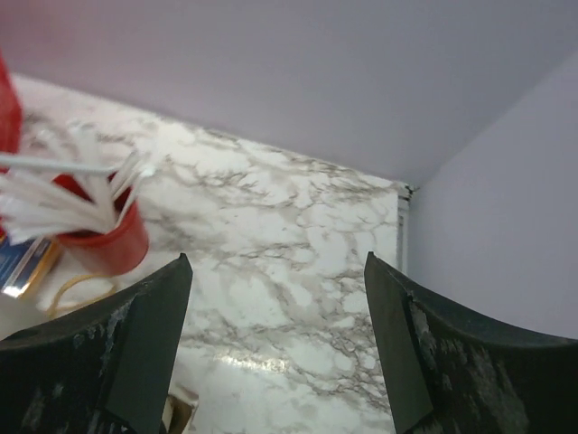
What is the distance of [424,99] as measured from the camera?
557mm

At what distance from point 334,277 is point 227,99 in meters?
0.367

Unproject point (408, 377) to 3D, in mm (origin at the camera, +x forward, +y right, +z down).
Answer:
(95, 32, 43)

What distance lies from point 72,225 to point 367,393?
0.491 metres

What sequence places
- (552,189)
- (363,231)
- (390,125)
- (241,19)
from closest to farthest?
(552,189)
(241,19)
(390,125)
(363,231)

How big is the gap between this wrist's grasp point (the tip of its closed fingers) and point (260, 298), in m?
0.453

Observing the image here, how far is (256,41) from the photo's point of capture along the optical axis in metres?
0.512

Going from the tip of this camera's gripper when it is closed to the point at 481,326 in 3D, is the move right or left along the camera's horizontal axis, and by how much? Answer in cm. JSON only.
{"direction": "right", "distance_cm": 4.7}

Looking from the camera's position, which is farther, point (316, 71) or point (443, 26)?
point (316, 71)

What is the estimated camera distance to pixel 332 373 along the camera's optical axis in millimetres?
563

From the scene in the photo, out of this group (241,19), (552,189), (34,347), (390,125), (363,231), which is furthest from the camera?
(363,231)

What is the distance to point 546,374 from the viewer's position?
0.156 ft

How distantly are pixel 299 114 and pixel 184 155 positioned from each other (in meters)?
0.226

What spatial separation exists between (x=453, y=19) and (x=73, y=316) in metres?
0.513

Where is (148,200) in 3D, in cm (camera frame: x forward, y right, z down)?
(60.9, -24.6, -3.2)

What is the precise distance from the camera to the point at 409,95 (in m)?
0.554

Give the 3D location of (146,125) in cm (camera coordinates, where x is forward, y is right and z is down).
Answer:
(66.8, -27.4, -17.7)

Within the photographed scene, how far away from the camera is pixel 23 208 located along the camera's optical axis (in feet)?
1.191

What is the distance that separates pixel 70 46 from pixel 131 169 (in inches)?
12.40

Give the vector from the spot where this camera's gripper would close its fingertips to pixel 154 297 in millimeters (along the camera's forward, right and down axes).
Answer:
(-40, -36, 5)

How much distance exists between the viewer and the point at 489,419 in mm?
61

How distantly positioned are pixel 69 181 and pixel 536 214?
598 mm

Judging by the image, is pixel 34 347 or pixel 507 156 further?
pixel 507 156

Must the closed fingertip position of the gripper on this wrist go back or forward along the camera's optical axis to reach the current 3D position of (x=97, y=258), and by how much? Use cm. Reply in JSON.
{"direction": "forward", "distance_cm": 32.1}

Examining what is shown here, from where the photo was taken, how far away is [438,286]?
0.613m

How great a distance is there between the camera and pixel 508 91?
0.516m

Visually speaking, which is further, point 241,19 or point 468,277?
point 468,277
